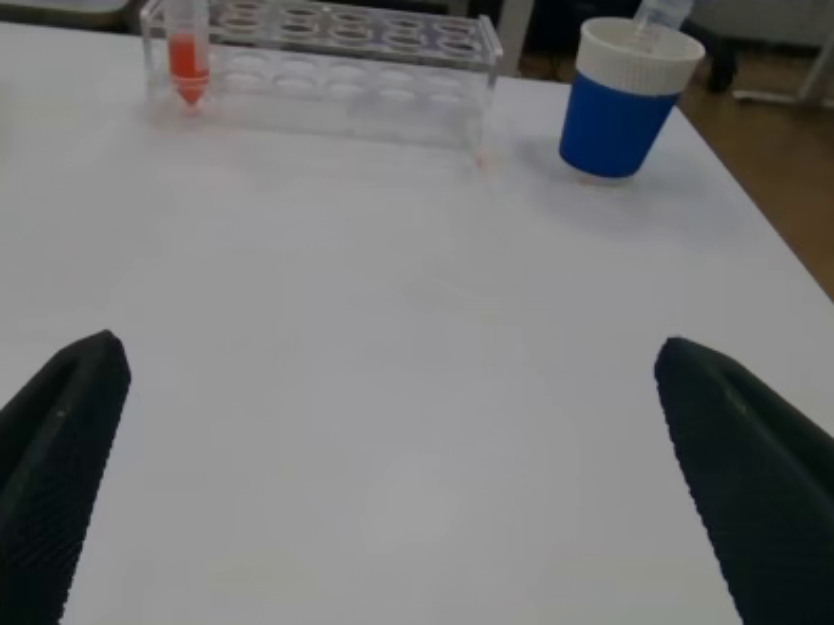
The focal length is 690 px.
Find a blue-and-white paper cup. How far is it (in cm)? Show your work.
Pixel: (630, 83)
Opposite edges: (608, 179), (640, 52)
Size in the image = sqrt((640 - 608)**2 + (179 - 52)**2) = 131 px
True size ~ 8.6 cm
Depth = focal length * true size / size in the image = 690 * 8.6 / 131 = 45.3 cm
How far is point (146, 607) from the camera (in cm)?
23.1
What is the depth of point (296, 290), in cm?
36.5
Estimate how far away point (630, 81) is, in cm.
43.0
